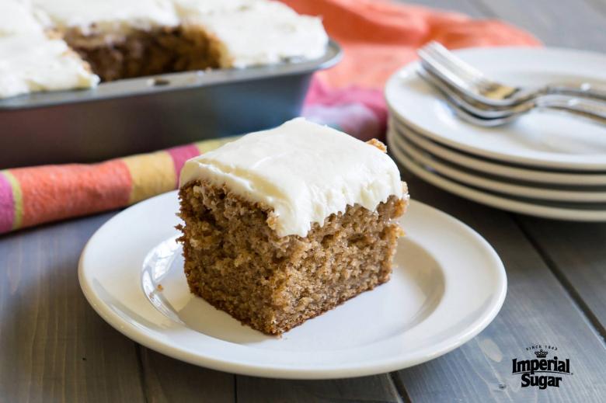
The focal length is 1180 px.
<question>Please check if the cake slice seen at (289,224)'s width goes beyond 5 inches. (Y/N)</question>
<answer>N</answer>
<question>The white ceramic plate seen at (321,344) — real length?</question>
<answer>6 inches</answer>
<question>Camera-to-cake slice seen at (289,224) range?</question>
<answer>17 inches</answer>
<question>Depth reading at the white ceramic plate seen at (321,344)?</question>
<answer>18 inches</answer>
